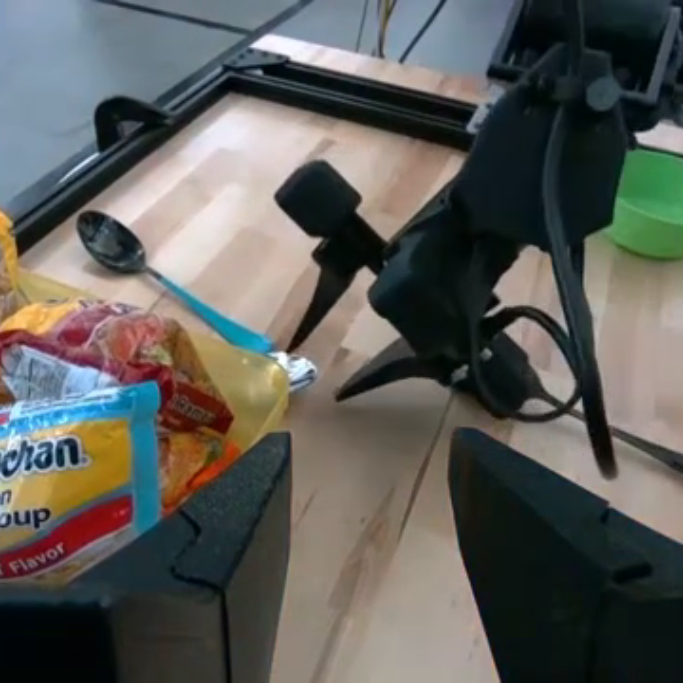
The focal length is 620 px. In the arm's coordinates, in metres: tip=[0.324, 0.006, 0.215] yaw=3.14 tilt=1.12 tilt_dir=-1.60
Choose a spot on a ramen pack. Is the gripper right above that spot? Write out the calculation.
Ramen pack: pixel (6, 498)
Going straight down, the gripper lands: below the image
Error right in the image ≈ -0.125 m
Error up in the image ≈ 0.063 m
Image right, in the arm's axes = (cos(yaw), sin(yaw)) = (cos(3.14), sin(3.14)) = (-1.000, 0.002)
Image up, in the arm's axes = (-sin(yaw), cos(yaw)) = (-0.002, -1.000)
Move = error right × image right + error up × image up = -0.125 × (-1.000, 0.002) + 0.063 × (-0.002, -1.000) = (0.125, -0.063) m
Target = tip + move = (0.324, 0.006) + (0.125, -0.063) = (0.449, -0.057) m
Distance to move = √(0.125² + (-0.063)²) = 0.140 m
Lined up (within 0.02 m)? 0.140 ≥ 0.02, so no
